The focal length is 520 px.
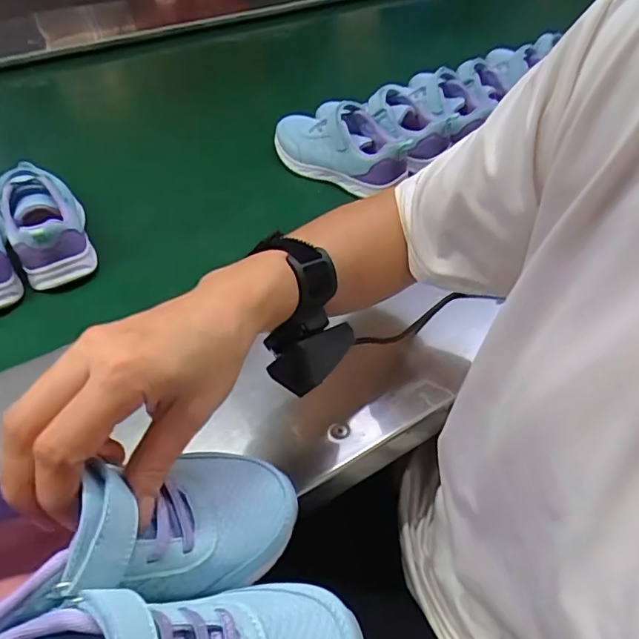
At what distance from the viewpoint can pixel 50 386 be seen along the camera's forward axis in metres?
0.219

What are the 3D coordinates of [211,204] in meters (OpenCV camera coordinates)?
(-0.133, -0.141, 0.640)

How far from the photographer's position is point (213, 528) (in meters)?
0.264

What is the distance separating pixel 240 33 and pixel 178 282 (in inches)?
30.52

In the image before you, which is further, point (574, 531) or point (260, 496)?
point (260, 496)

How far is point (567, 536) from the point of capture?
0.248 meters

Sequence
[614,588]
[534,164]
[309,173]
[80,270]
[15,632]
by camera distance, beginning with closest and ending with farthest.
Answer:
1. [15,632]
2. [614,588]
3. [534,164]
4. [80,270]
5. [309,173]

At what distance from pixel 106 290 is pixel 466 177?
1.409 feet

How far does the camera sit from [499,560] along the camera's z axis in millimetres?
311

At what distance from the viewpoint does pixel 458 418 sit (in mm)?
368

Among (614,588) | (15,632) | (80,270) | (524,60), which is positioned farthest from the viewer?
(524,60)

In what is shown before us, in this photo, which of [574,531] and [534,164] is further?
[534,164]

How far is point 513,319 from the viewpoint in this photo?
0.304 m

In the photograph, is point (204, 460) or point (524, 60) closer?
point (204, 460)

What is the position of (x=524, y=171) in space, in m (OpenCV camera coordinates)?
(0.113, -0.082, 0.288)

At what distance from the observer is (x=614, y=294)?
23.4cm

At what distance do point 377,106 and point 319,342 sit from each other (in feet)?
1.558

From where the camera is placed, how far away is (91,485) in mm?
217

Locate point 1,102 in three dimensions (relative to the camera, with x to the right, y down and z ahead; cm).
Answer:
(-62.3, -42.5, 102.0)

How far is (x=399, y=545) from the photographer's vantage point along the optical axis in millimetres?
468

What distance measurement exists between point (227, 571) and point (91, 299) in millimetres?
401

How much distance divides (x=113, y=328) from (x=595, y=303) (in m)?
0.224

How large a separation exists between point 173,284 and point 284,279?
0.369 metres
